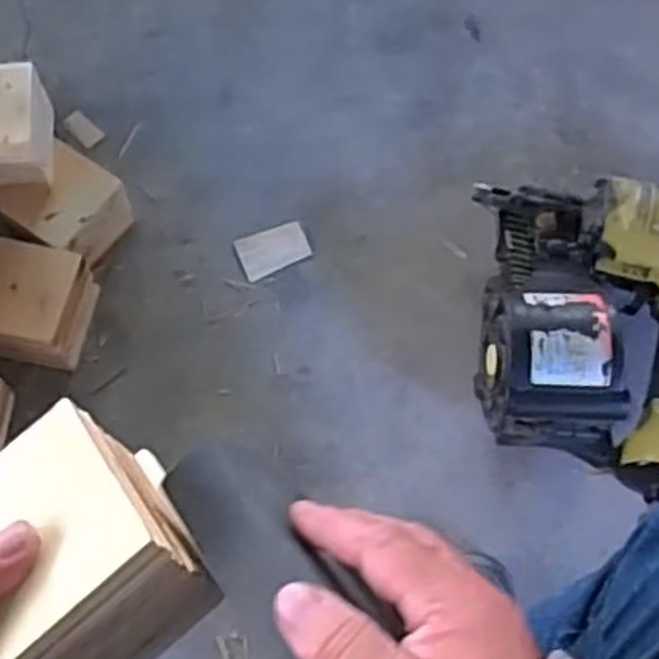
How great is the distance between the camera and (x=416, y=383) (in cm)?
89.3

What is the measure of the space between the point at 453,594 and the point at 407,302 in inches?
24.03

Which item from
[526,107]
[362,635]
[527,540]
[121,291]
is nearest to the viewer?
[362,635]

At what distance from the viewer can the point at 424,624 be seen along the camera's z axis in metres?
0.33

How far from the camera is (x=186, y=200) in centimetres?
95.5

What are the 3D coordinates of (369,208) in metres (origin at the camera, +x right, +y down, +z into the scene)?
(0.042, -0.129, 0.965)

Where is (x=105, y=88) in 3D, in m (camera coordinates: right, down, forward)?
(-0.258, -0.278, 1.024)

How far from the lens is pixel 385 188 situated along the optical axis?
3.189 feet

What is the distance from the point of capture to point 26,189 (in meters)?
0.88

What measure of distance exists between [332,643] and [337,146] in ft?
2.37

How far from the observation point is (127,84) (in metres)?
1.02

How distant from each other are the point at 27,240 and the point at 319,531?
580 mm

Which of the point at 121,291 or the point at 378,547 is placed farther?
the point at 121,291

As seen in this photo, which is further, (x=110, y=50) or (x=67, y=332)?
(x=110, y=50)

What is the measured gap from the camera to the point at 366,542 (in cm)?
35.9

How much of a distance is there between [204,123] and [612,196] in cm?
43.8

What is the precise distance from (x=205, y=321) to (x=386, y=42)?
400mm

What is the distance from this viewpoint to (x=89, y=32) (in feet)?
3.48

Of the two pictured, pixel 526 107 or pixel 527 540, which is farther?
pixel 526 107

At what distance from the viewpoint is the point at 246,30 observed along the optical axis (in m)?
1.04

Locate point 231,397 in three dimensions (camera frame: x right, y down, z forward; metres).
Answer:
(-0.096, 0.066, 0.873)

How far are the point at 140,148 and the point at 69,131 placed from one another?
0.271 feet

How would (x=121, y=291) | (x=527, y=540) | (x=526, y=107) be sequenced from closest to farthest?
(x=527, y=540) → (x=121, y=291) → (x=526, y=107)
